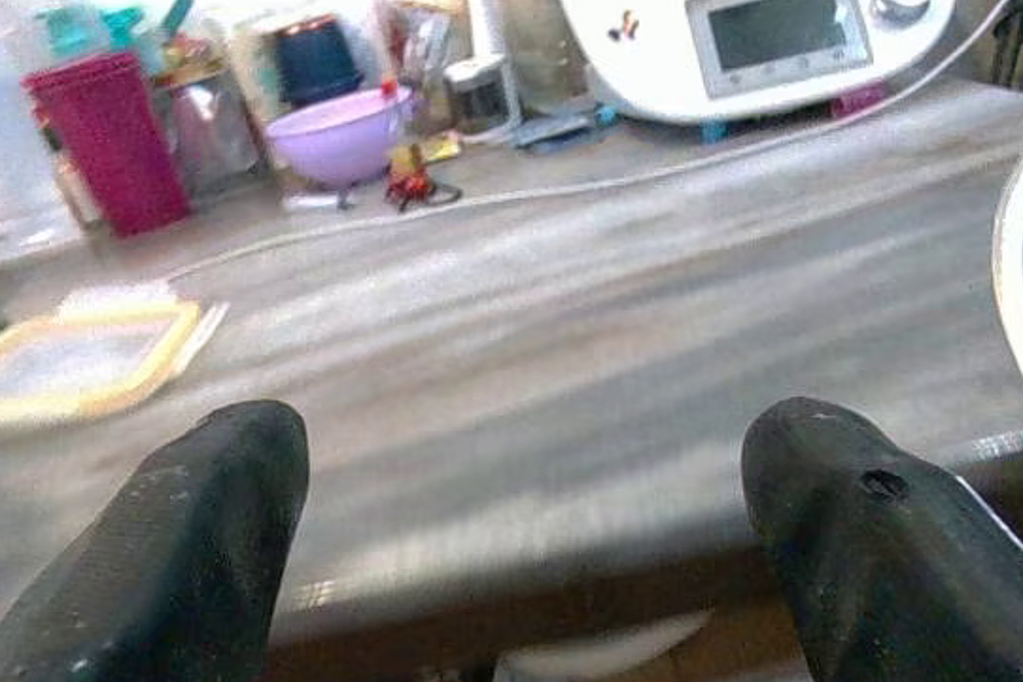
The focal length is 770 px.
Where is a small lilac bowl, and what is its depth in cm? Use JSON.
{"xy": [335, 140], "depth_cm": 64.2}
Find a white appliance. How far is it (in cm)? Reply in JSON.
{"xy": [693, 33], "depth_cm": 55.5}
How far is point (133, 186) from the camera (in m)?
0.71
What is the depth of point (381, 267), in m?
0.49
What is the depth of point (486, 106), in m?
0.71
